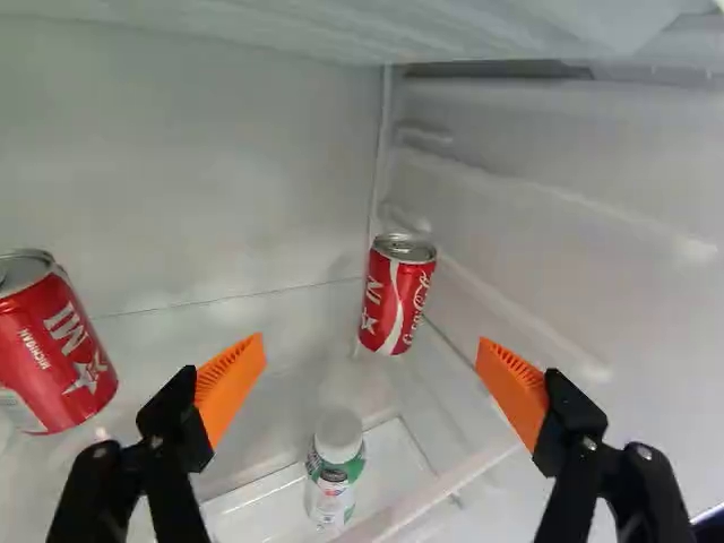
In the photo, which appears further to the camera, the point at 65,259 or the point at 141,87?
the point at 65,259

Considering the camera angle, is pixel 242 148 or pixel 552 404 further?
pixel 242 148

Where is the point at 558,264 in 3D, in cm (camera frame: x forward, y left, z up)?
(17.6, -12.1, 1.2)

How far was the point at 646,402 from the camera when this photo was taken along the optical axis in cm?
14.7

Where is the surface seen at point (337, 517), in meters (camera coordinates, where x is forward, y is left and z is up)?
(0.254, 0.033, -0.223)

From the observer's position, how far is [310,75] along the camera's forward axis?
24.1 centimetres

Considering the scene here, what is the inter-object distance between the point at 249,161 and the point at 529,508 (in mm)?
397

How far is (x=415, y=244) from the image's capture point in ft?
0.744

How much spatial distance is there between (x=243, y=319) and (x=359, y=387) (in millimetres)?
192

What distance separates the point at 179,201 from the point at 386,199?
0.690 feet

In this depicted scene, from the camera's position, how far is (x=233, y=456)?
1.023 ft

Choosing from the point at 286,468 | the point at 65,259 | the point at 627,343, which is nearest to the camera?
the point at 627,343

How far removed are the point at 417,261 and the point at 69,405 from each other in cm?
23.7

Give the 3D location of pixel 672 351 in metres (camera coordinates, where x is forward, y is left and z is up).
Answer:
(0.134, -0.154, -0.035)

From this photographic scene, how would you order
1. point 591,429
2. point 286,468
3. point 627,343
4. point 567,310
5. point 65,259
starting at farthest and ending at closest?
point 286,468
point 65,259
point 567,310
point 627,343
point 591,429

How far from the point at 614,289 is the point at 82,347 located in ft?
1.017

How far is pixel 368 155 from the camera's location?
0.301 meters

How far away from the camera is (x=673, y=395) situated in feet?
0.447

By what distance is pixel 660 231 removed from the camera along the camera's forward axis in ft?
0.431

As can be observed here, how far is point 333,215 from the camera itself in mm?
316

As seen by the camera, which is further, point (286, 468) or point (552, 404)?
point (286, 468)

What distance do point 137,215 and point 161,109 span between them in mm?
90

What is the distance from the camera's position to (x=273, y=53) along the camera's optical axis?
0.222m
